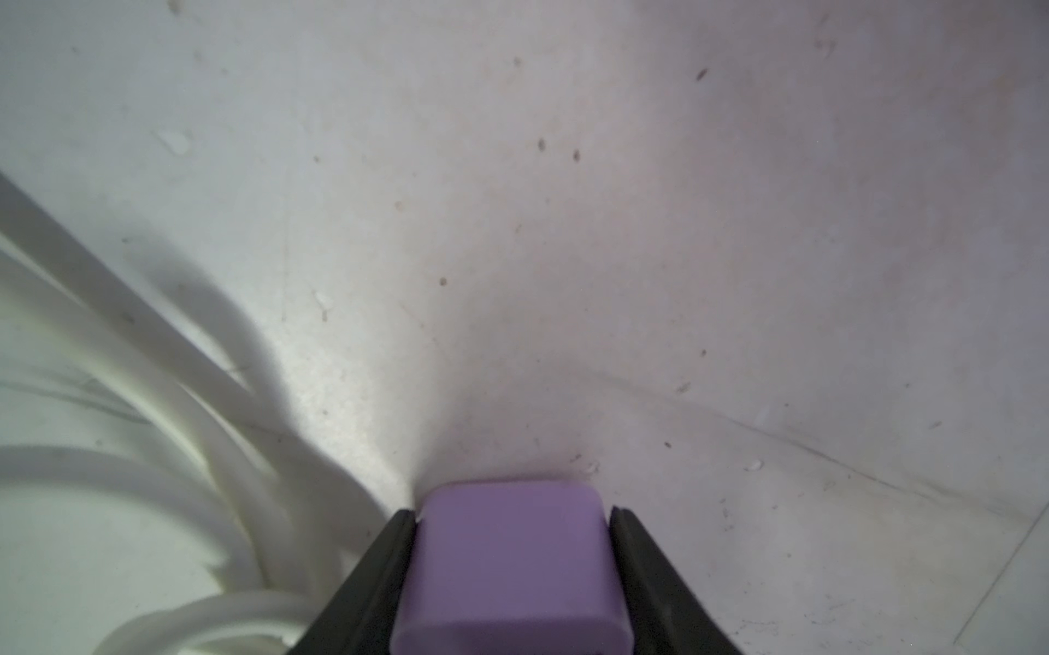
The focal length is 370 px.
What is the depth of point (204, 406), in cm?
8.0
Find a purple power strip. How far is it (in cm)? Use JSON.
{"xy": [511, 583], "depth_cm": 7.5}
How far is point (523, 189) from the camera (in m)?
0.073
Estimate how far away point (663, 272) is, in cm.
8.5
